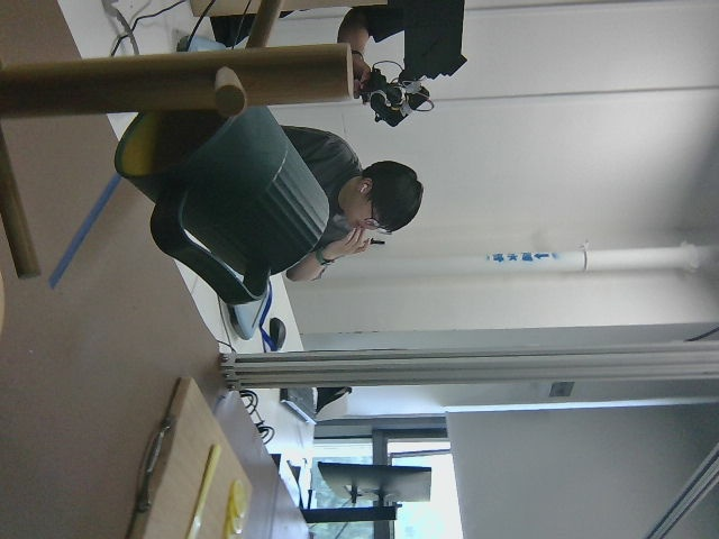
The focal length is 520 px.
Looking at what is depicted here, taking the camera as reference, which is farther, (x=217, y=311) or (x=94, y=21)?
(x=217, y=311)

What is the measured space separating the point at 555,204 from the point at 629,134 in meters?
0.51

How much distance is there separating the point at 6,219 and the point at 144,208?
0.40 meters

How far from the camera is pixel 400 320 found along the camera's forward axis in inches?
112.25

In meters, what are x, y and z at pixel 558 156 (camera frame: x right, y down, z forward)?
(1.041, -0.607, 2.737)

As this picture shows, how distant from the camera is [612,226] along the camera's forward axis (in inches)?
118.99

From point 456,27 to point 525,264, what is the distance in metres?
1.98

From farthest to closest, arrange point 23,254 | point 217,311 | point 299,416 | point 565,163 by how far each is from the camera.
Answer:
point 565,163, point 299,416, point 217,311, point 23,254

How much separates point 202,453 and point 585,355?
22.48 inches

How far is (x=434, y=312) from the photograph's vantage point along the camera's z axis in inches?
112.49

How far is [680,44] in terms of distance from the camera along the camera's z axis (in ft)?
7.68

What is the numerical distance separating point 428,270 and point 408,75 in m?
1.85

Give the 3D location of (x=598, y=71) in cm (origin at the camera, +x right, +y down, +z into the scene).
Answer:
(111.3, -94.1, 243.7)

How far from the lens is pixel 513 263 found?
112.37 inches

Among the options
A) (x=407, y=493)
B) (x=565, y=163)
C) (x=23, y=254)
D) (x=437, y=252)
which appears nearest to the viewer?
(x=23, y=254)

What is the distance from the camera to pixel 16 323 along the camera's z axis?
41.4 centimetres

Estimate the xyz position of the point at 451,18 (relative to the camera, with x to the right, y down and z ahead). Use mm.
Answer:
(182, -509, 1046)

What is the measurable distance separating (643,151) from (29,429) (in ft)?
9.71

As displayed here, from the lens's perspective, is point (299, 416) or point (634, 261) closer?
point (299, 416)

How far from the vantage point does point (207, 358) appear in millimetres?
794

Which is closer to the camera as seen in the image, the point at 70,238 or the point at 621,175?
the point at 70,238

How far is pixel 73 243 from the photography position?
1.605 ft

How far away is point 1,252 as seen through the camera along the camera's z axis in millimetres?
401
